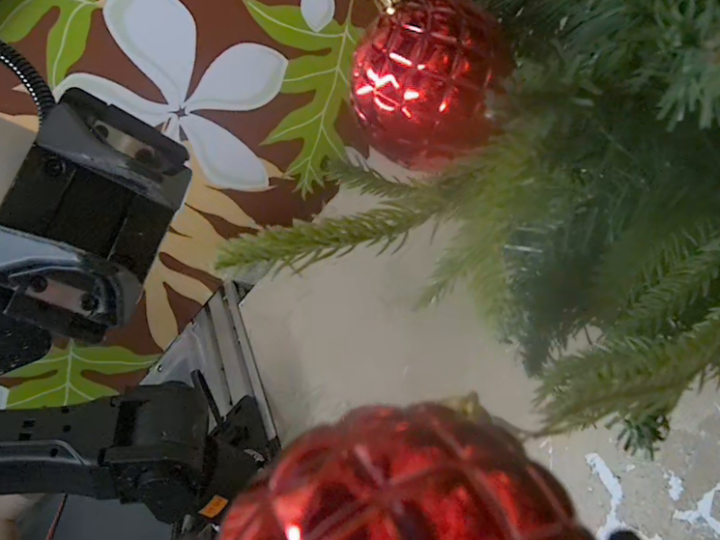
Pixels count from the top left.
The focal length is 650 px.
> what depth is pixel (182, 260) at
83.8 cm.
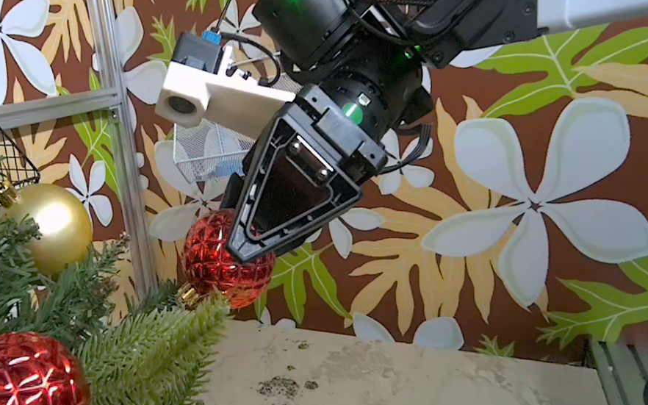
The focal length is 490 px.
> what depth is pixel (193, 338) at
17.5 cm.
